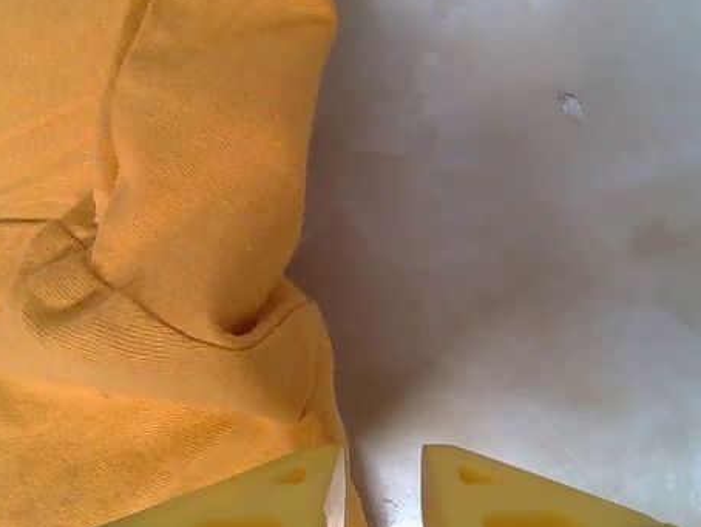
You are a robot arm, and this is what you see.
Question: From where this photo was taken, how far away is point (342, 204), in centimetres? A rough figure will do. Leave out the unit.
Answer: 14

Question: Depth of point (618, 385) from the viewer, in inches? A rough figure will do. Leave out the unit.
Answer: 5

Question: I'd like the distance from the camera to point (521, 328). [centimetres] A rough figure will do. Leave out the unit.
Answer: 13

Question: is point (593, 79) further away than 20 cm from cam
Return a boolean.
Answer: False

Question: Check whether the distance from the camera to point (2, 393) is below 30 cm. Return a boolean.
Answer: True

